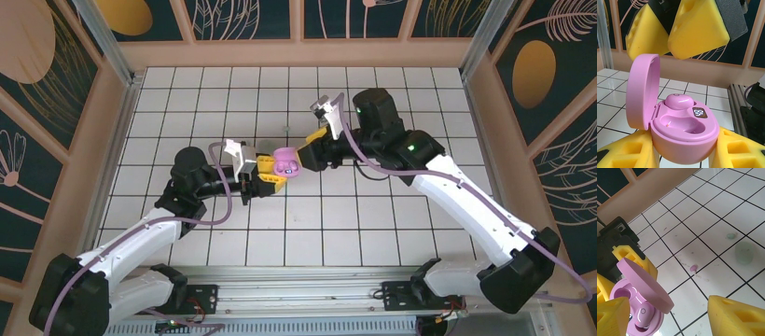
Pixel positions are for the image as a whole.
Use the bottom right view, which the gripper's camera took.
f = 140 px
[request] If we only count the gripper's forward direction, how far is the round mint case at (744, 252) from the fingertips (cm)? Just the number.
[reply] 27.1
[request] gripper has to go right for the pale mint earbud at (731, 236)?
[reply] yes
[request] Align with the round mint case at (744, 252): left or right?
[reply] right
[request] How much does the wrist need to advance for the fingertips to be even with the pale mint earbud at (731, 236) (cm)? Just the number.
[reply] 32.5
